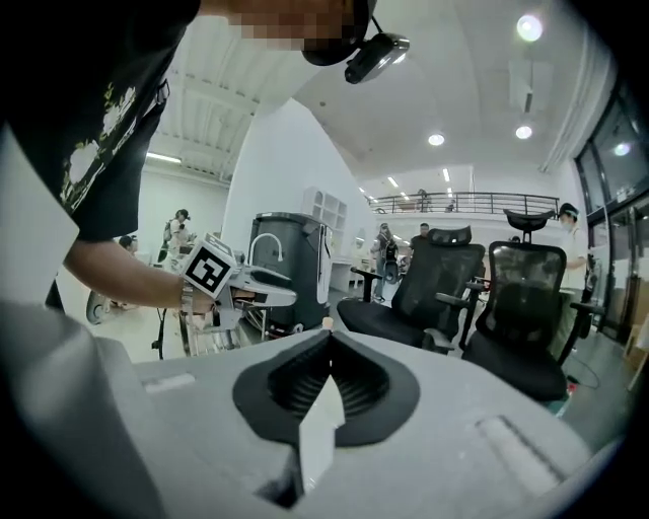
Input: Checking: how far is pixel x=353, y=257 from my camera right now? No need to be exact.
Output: about 342 cm
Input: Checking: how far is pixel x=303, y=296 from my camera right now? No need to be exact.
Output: about 132 cm
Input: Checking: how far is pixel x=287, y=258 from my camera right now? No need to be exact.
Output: about 122 cm
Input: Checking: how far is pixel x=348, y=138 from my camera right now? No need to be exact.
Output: about 523 cm
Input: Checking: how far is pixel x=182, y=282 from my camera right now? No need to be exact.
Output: about 20 cm
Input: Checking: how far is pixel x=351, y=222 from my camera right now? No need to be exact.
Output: about 361 cm
